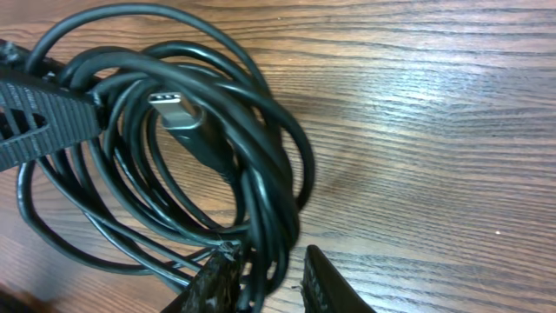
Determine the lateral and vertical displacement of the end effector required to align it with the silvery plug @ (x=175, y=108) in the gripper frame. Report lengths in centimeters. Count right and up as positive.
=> [-2.7, 5.1]
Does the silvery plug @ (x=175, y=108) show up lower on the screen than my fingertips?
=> no
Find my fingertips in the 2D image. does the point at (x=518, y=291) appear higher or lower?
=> lower
